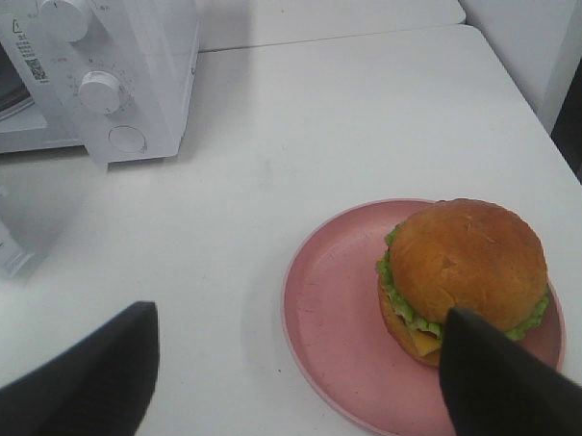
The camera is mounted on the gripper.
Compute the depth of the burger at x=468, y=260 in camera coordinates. 11.9 inches
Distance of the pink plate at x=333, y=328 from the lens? 15.1 inches
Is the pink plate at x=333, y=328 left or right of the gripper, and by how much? Right 1.1 inches
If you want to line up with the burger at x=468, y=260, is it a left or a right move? Right
